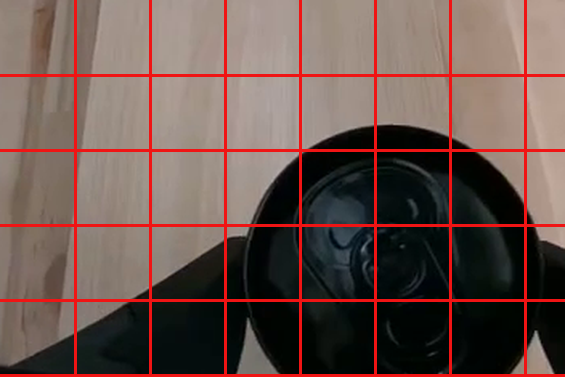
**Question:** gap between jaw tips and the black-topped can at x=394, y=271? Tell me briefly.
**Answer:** roughly 0.02 m

